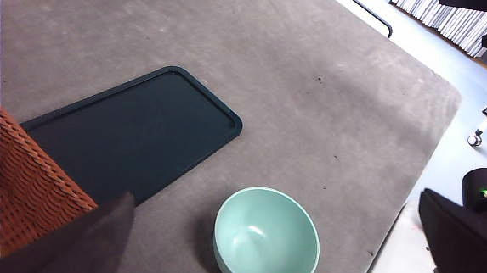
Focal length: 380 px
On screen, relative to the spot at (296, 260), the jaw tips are higher.
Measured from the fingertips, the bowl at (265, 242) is 0.369 meters away.
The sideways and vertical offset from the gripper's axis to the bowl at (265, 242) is 0.017 meters left and 0.244 meters down.
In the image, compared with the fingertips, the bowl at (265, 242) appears lower.
